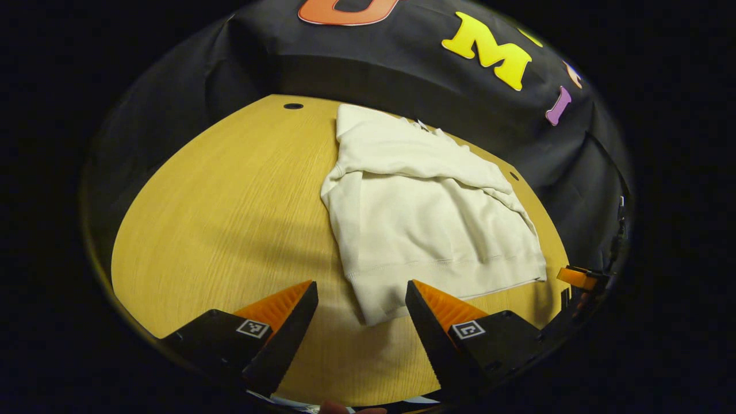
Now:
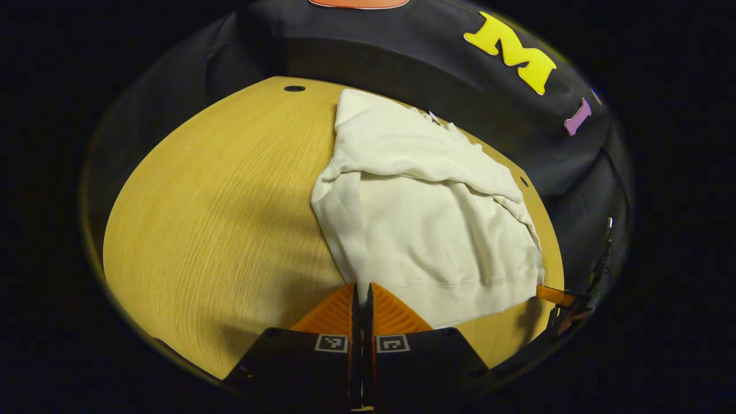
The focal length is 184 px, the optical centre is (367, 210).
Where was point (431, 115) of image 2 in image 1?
[419, 123]
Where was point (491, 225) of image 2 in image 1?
[483, 213]
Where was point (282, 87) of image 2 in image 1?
[281, 105]
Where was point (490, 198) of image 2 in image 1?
[480, 190]
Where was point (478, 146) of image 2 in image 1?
[466, 147]
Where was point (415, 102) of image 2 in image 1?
[404, 112]
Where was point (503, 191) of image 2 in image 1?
[492, 183]
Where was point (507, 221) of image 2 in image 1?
[499, 209]
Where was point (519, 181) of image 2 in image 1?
[509, 176]
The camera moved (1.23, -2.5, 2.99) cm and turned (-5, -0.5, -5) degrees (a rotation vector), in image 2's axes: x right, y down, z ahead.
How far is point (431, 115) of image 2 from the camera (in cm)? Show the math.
Same point in image 1: (419, 123)
Lens distortion: too large to triangulate
Estimated depth ≈ 44.9 cm
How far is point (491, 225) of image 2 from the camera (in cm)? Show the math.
Same point in image 1: (483, 213)
Lens distortion: too large to triangulate
Estimated depth ≈ 23.3 cm
